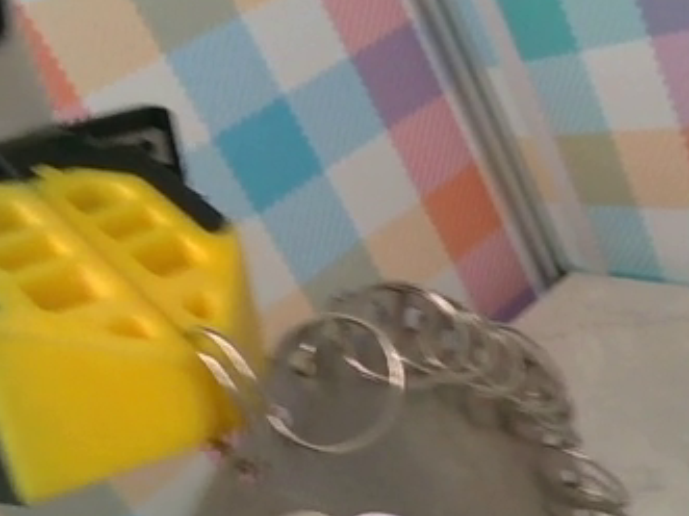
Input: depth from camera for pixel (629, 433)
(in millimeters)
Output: 651
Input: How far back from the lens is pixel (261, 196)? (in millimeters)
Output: 836
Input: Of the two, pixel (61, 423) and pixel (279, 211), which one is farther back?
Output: pixel (279, 211)
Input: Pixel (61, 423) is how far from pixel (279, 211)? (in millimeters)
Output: 723
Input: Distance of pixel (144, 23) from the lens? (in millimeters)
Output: 775
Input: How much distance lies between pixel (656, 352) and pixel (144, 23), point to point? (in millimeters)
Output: 561
